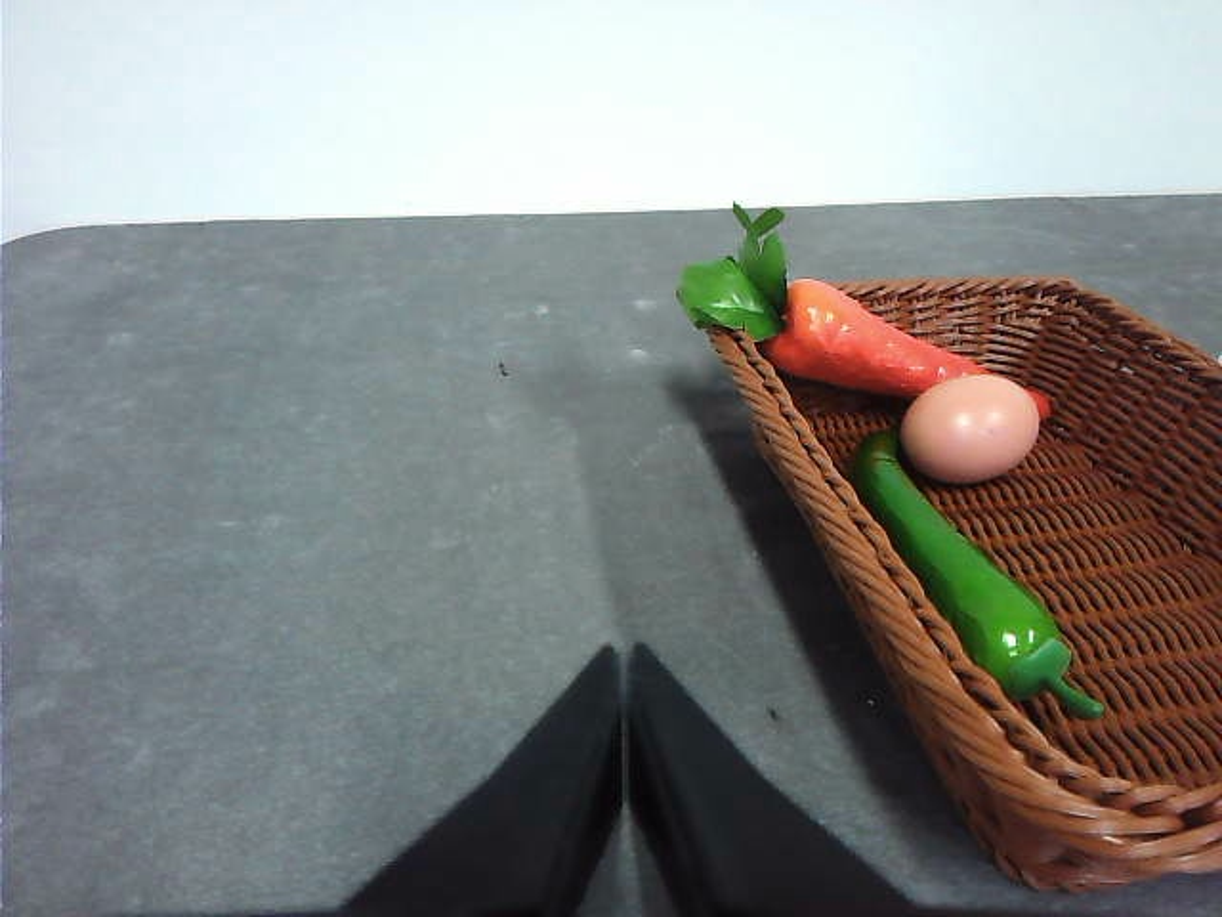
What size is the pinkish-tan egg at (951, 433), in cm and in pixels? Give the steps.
True span ≈ 5.5 cm
Opposite edges: (904, 446), (1038, 412)
Span in the image = √((1038 - 904)² + (446 - 412)²) = 138 px
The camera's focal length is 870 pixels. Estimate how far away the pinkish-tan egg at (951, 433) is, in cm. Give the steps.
Distance = focal length · true span / span in the image = 870 · 5.5 / 138 = 34.7 cm
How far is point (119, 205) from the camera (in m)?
0.67
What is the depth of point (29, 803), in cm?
24.4
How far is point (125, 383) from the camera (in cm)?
45.6
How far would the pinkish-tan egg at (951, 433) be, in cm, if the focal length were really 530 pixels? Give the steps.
Distance = focal length · true span / span in the image = 530 · 5.5 / 138 = 21.1 cm
